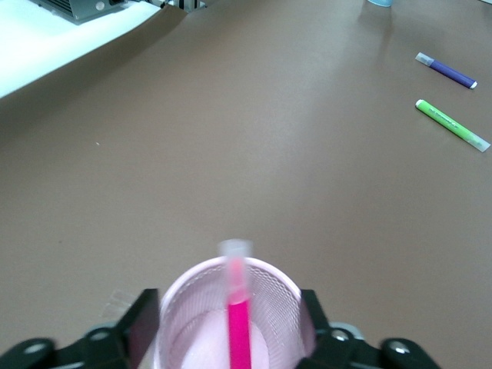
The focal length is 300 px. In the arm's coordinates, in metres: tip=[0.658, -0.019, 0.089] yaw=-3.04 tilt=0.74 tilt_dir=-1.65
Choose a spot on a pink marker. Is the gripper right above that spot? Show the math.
Pink marker: at (240, 327)
Where the gripper would land: (228, 305)
Gap right in the image ~ 0.008 m
Gap up in the image ~ -0.011 m
Image right, in the arm's axes = (cos(yaw), sin(yaw)) = (cos(-3.04), sin(-3.04)) = (-0.995, -0.101)
Image up, in the arm's axes = (-sin(yaw), cos(yaw)) = (0.101, -0.995)
Move = gap right * image right + gap up * image up = 0.008 * (-0.995, -0.101) + (-0.011) * (0.101, -0.995) = (-0.009, 0.010) m
New position = tip + move = (0.658, -0.019) + (-0.009, 0.010) = (0.649, -0.009) m
Distance to move = sqrt((-0.009)**2 + 0.010**2) = 0.013 m
Lined up (within 0.02 m)? 0.013 < 0.02, so yes
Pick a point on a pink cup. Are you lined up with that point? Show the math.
Pink cup: at (273, 289)
Where the gripper would land: (228, 305)
Gap right in the image ~ 0.031 m
Gap up in the image ~ 0.014 m
Image right, in the arm's axes = (cos(yaw), sin(yaw)) = (cos(-3.04), sin(-3.04)) = (-0.995, -0.101)
Image up, in the arm's axes = (-sin(yaw), cos(yaw)) = (0.101, -0.995)
Move = gap right * image right + gap up * image up = 0.031 * (-0.995, -0.101) + 0.014 * (0.101, -0.995) = (-0.029, -0.017) m
New position = tip + move = (0.658, -0.019) + (-0.029, -0.017) = (0.629, -0.036) m
Distance to move = sqrt((-0.029)**2 + (-0.017)**2) = 0.034 m
Lined up (within 0.02 m)? 0.034 >= 0.02, so no
